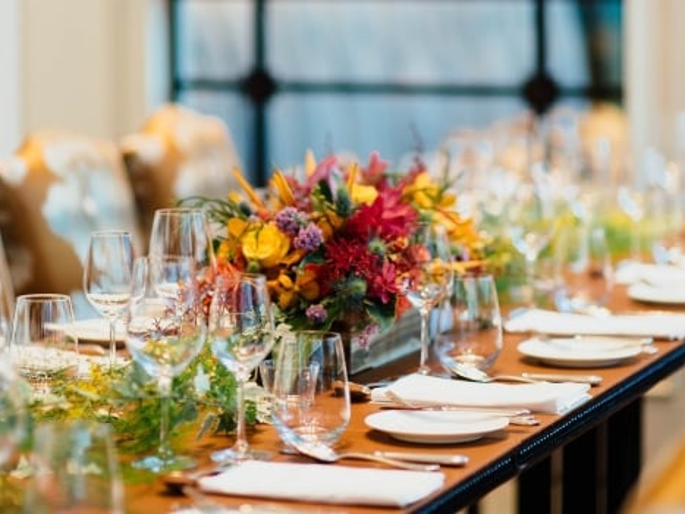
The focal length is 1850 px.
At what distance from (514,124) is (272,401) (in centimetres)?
357

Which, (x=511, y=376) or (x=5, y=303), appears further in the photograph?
(x=511, y=376)

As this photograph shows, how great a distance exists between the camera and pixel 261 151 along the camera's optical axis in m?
6.06

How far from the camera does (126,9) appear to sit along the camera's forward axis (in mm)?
5923

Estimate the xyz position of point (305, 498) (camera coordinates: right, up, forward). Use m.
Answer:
(-0.04, -0.26, 1.95)

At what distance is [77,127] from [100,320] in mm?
2615

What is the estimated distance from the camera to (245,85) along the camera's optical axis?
605 centimetres

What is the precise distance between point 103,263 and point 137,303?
0.39 meters

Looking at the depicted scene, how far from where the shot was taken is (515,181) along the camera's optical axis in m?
4.36

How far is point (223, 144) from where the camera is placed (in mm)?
4866

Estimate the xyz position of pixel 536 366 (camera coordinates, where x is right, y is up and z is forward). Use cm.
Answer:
(30, -17, 284)

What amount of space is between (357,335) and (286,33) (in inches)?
134

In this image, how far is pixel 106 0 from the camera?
5810mm

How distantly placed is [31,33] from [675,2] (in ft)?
6.19

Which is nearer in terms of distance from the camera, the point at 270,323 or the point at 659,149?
the point at 270,323

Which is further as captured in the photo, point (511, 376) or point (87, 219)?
point (87, 219)

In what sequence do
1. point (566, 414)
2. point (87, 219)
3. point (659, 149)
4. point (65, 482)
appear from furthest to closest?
point (659, 149) → point (87, 219) → point (566, 414) → point (65, 482)

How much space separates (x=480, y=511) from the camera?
4.42 meters

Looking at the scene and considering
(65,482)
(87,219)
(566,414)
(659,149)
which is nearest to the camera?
(65,482)

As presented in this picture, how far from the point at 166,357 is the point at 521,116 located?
3.61 m

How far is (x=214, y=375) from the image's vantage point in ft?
7.55

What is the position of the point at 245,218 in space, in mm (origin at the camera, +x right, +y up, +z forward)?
(-145, 58, 2771)

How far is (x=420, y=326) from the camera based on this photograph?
301 centimetres
